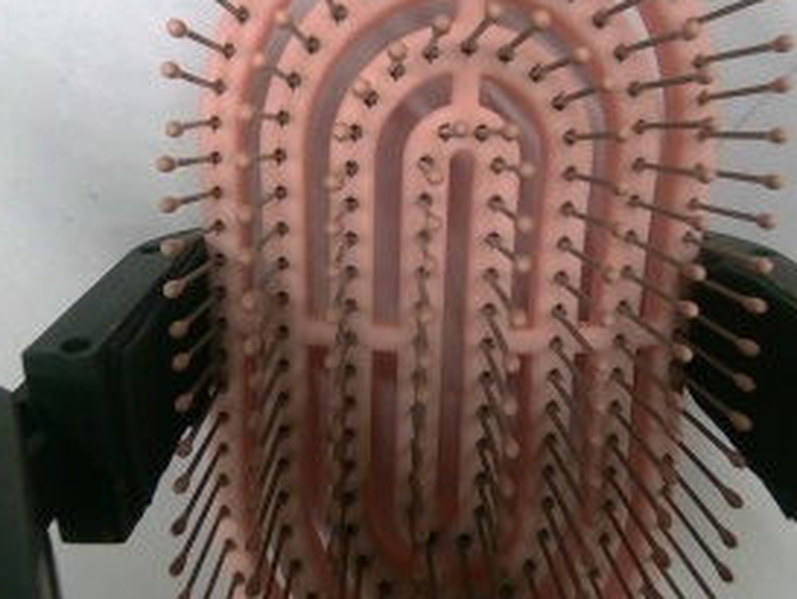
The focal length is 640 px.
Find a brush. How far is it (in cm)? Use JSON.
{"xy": [442, 168], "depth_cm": 7.6}
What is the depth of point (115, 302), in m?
0.068
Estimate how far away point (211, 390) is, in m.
0.081
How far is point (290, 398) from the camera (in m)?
0.083
